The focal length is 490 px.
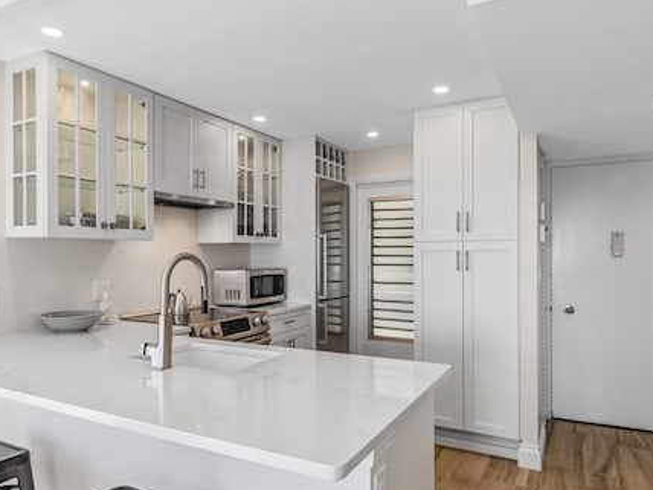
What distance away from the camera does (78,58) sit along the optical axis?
2.56m

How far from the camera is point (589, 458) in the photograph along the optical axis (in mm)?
3170

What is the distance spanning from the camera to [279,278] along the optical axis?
13.3 feet

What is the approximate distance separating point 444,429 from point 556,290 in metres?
1.51

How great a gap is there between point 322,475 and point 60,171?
2228 millimetres

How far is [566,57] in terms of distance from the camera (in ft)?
6.12

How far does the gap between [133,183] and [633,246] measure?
3609 millimetres

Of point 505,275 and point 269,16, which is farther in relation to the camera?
point 505,275

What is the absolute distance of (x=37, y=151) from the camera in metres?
2.48

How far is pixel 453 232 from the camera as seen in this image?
11.0 feet

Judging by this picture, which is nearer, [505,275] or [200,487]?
[200,487]

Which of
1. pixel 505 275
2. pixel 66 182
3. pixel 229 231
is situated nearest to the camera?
pixel 66 182

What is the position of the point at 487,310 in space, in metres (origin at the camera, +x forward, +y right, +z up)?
(3.22, 1.07, -0.44)

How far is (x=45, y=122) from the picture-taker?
2.46 meters

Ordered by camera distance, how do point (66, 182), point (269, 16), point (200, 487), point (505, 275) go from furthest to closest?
1. point (505, 275)
2. point (66, 182)
3. point (269, 16)
4. point (200, 487)

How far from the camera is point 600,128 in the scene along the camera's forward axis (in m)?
2.97

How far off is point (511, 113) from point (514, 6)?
1.47 m

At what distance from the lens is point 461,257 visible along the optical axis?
3.32 meters

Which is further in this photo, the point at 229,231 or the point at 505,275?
the point at 229,231

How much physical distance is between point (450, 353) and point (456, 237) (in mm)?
797

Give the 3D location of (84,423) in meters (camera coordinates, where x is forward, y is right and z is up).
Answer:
(1.68, -0.86, -0.64)

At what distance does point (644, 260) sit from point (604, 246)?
282 mm

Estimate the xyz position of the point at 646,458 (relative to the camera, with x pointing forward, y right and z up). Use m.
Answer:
(3.17, 2.12, -1.42)
